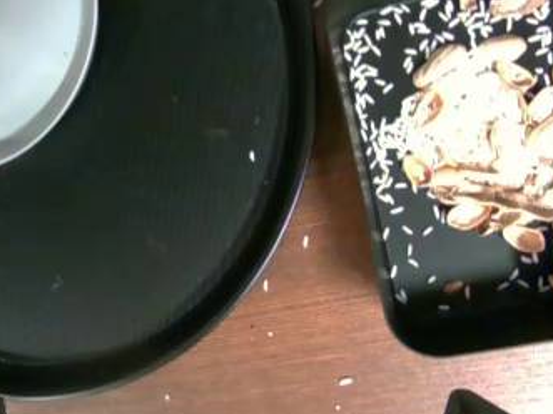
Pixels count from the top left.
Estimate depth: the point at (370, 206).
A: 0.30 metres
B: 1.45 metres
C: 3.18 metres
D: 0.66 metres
A

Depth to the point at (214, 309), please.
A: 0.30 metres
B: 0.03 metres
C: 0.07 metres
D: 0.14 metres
A

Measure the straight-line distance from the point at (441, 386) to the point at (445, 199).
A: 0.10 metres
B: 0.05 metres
A

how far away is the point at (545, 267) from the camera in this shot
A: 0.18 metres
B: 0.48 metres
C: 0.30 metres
C

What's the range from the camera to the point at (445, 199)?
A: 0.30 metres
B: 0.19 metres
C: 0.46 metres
A

